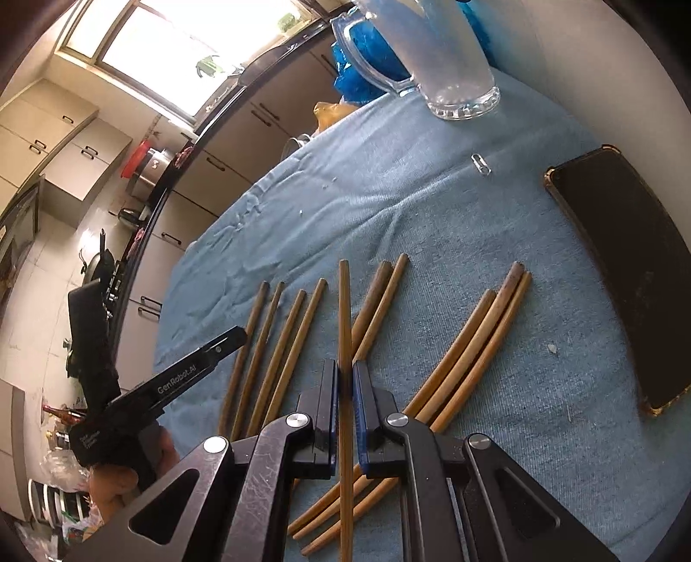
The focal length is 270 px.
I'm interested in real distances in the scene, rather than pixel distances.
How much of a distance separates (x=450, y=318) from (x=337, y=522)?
152 millimetres

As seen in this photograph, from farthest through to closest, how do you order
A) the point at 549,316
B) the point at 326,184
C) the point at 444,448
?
the point at 326,184 → the point at 549,316 → the point at 444,448

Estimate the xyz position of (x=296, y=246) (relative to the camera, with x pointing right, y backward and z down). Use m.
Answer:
(-0.043, -0.253, -0.051)

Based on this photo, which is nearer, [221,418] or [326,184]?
[221,418]

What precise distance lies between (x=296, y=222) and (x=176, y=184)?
1.45m

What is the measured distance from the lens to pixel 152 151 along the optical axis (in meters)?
1.09

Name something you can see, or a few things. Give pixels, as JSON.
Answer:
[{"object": "phone", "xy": [626, 276]}]

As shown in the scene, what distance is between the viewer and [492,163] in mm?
154

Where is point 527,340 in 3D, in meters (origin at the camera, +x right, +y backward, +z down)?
(0.097, -0.111, 0.022)

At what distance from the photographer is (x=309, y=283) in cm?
22.2

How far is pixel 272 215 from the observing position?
30.7cm

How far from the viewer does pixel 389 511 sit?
11.7cm

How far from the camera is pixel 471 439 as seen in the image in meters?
0.07

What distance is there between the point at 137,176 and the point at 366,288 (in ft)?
5.28

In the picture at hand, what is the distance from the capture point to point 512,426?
100mm

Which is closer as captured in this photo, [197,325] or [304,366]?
[304,366]

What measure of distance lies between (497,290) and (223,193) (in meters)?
1.59

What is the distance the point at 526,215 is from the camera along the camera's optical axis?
0.426 ft
